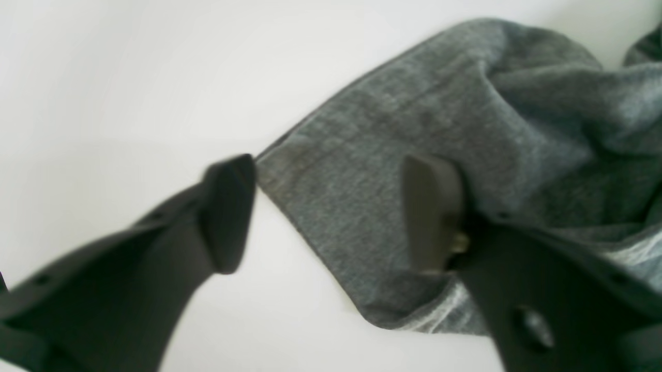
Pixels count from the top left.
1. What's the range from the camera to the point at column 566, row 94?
5.2 inches
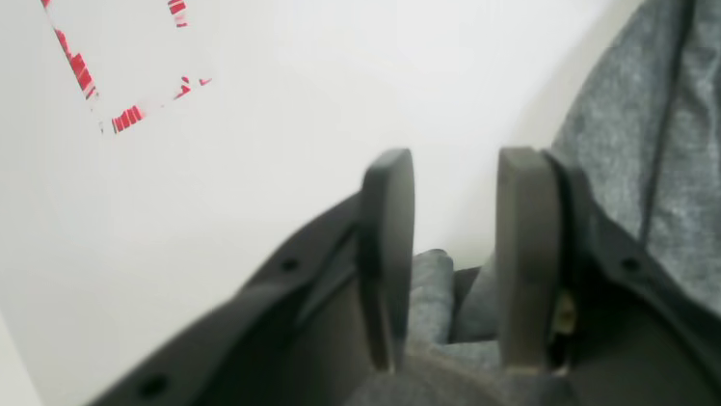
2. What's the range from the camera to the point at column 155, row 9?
11.5 inches
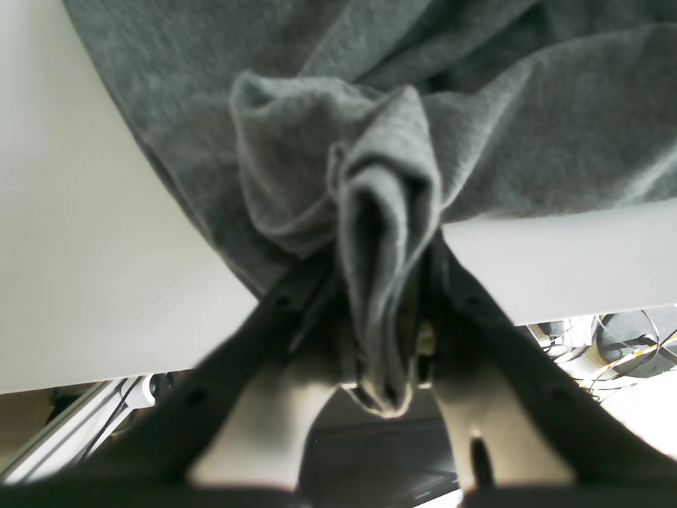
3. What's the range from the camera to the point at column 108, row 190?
8.3 inches
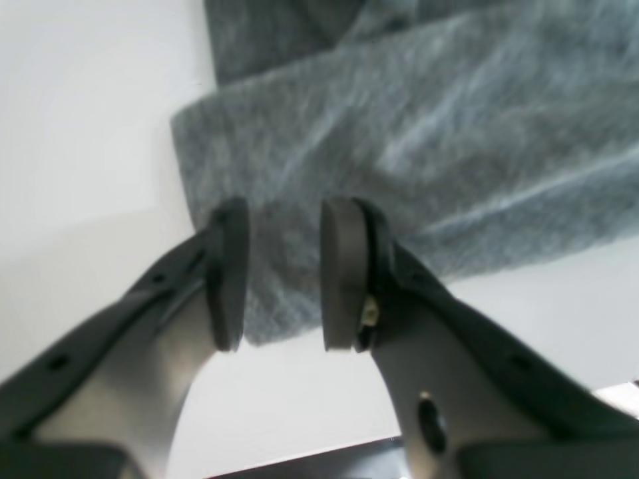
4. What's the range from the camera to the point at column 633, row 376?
6.0 inches
